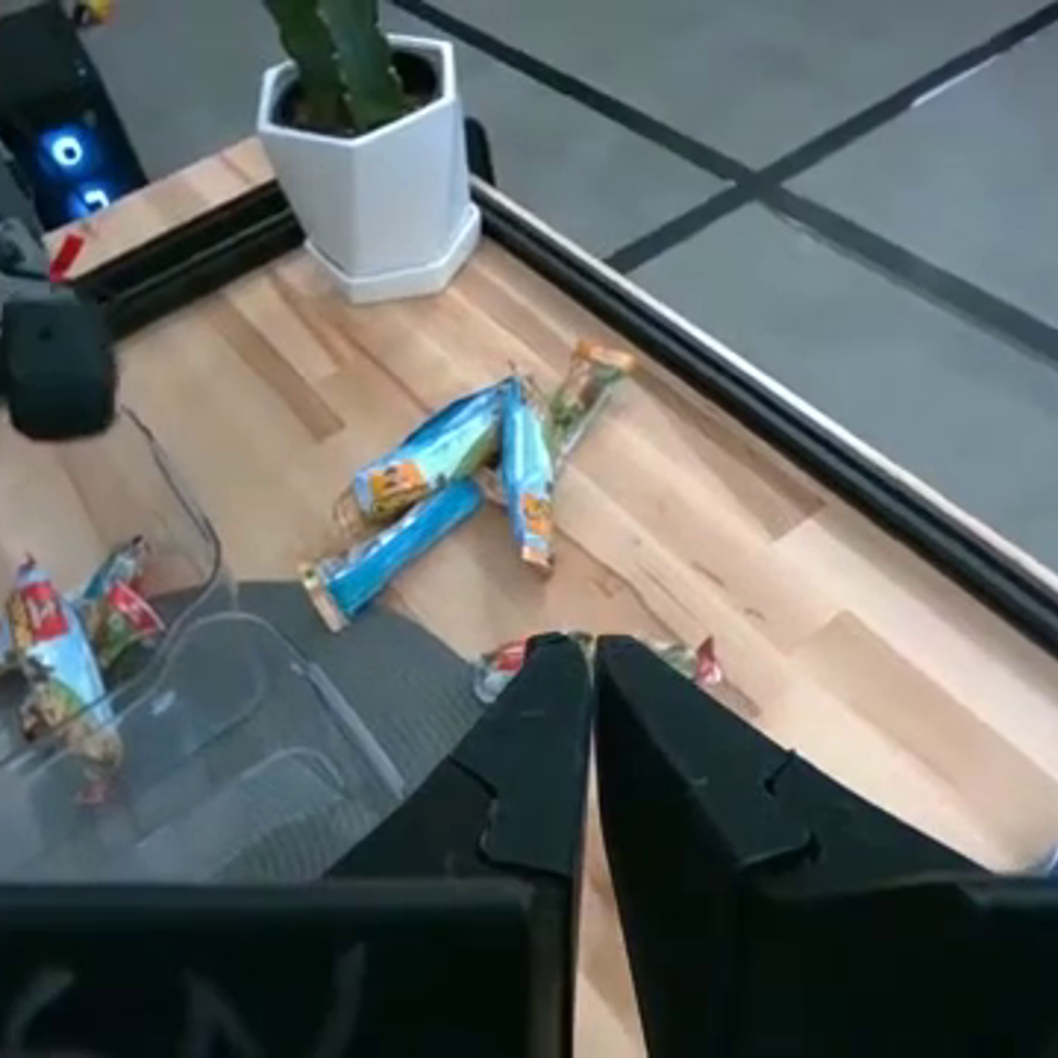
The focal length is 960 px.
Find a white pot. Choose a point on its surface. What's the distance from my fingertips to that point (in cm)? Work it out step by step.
Where the fingertips would meet: pixel (607, 684), depth ≈ 10.9 cm
White pot: pixel (374, 186), depth ≈ 62.0 cm
Ahead = object depth − fingertip depth = 62.0 − 10.9 = 51.1 cm
Right of the fingertips ≈ -10.1 cm
Down from the fingertips ≈ -23.5 cm
Distance = √(ahead² + right² + down²) = √(51.1² + (-10.1)² + (-23.5)²) = 57.1 cm
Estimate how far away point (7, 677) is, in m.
0.534
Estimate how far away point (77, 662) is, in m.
0.487
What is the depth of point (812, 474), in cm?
55.4
